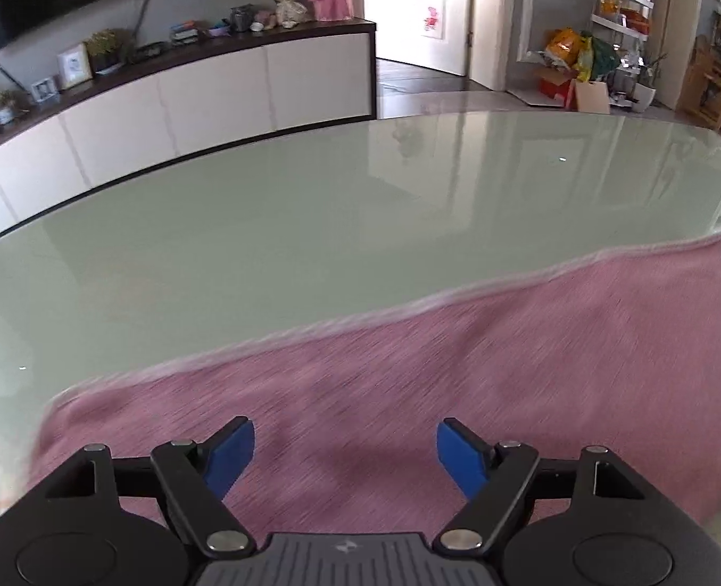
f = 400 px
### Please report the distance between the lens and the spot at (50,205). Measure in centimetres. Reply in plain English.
Roughly 121.7 centimeters from the viewpoint.

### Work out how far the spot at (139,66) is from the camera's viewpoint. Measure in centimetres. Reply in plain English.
About 110.4 centimeters from the camera.

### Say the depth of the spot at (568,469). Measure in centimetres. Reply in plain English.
Roughly 8.0 centimeters from the viewpoint.

